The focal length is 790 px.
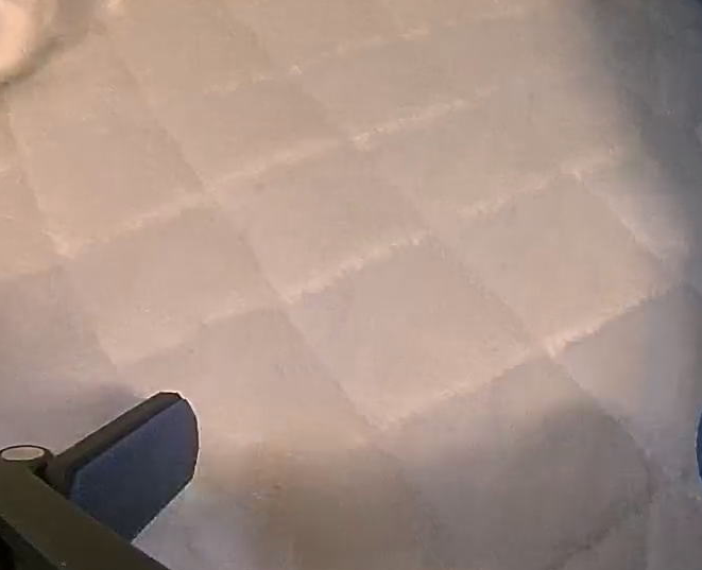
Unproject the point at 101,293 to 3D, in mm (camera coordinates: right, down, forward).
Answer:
(-63, 3, 192)

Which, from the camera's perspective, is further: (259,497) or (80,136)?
(80,136)

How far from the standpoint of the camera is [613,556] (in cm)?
14.4

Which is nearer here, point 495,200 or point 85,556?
point 85,556

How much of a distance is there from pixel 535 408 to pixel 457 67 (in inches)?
4.97

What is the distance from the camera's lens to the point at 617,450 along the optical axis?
159 millimetres

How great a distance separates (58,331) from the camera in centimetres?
18.5

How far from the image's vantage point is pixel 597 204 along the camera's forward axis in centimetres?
20.5

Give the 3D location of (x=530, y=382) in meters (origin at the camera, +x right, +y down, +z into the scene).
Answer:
(0.039, 0.022, 0.171)

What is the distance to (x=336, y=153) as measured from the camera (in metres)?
0.222

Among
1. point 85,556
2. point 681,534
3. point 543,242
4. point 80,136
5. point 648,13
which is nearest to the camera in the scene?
point 85,556

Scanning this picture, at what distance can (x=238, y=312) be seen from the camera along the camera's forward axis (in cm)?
18.8

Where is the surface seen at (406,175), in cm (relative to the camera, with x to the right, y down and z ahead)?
(1.5, -3.0, 21.5)

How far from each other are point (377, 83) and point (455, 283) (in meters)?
0.084

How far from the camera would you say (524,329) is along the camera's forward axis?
0.180m

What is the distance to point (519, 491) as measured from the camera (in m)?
0.155

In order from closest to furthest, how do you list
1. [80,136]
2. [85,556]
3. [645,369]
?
[85,556]
[645,369]
[80,136]

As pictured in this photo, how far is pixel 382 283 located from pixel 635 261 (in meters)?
0.064

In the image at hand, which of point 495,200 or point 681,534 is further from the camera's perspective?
point 495,200

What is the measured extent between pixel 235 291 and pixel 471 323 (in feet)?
0.187

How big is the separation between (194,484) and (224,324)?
4.1 cm

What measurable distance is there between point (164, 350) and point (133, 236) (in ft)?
0.127

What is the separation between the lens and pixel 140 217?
0.684ft
